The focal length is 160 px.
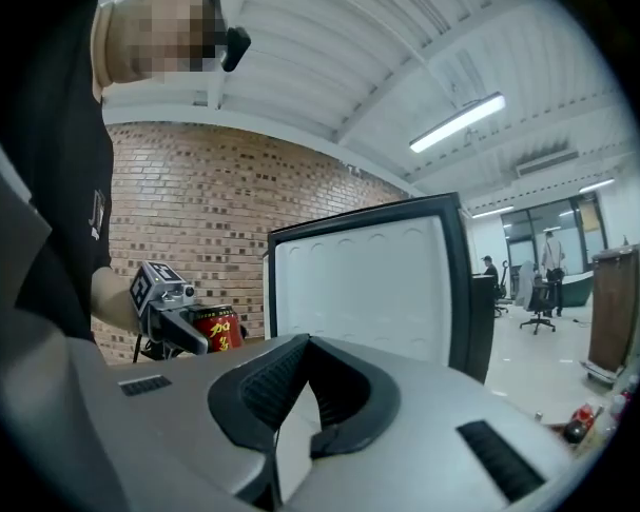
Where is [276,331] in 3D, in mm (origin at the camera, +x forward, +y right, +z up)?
(368, -108, -190)

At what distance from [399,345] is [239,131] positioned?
1871 millimetres

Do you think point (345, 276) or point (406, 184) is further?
point (406, 184)

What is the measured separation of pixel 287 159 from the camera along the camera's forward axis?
1.404m

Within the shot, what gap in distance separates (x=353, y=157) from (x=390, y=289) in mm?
2177

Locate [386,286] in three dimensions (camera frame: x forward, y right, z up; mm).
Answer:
(261, 115, -52)

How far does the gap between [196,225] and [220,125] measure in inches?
40.06

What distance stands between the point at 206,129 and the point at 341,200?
153.4 centimetres

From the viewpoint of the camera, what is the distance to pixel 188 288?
0.715ft

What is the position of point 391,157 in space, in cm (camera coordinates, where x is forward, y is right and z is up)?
(225.9, 119.6, 162.4)

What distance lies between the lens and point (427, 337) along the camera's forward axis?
0.212 metres

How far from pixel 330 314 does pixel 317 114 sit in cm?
216.6

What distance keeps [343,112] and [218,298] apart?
7.556 feet

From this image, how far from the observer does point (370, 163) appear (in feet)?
6.830

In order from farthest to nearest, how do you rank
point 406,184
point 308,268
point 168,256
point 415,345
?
point 406,184
point 168,256
point 308,268
point 415,345

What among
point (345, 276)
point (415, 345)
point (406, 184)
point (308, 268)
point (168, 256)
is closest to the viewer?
point (415, 345)

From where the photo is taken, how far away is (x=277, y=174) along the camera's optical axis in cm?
133.9

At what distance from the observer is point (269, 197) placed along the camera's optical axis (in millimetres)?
1277

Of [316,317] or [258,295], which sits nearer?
[316,317]

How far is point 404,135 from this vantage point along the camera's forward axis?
5.794ft

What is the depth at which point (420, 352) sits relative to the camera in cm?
21.3

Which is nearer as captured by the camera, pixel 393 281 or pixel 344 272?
pixel 393 281

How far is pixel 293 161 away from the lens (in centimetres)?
143.6
